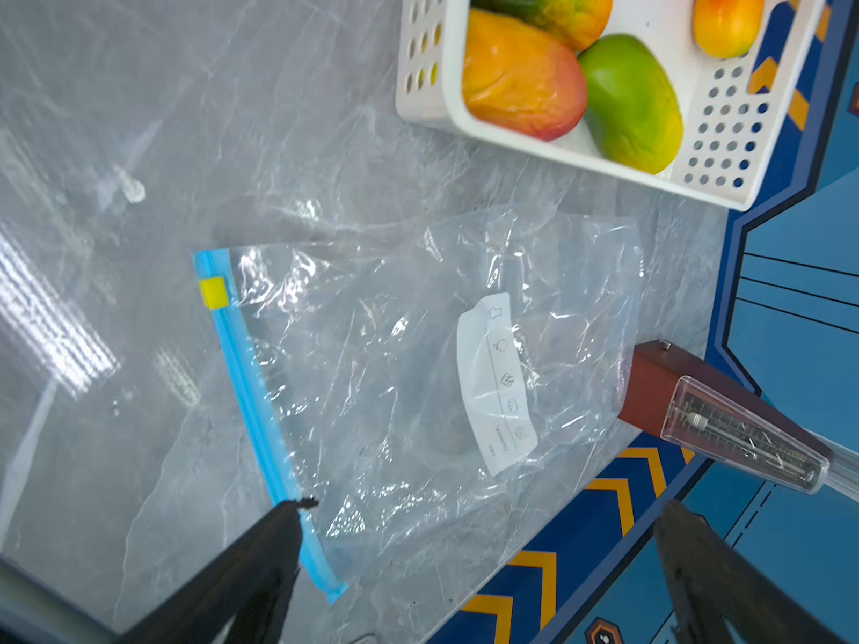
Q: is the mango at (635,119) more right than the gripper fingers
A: yes
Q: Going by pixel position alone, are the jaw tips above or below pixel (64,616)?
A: above
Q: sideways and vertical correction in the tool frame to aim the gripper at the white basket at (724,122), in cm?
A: right by 23.1 cm / up by 8.8 cm
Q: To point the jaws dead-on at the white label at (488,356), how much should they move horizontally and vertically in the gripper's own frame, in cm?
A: right by 0.5 cm / down by 7.4 cm
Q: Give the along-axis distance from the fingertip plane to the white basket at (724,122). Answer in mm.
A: approximately 323 mm
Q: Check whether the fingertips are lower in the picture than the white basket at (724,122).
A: yes
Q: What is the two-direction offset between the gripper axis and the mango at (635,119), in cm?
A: right by 11.0 cm / up by 8.9 cm
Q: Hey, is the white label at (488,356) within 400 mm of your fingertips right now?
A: yes
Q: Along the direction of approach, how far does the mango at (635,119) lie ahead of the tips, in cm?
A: approximately 23.0 cm
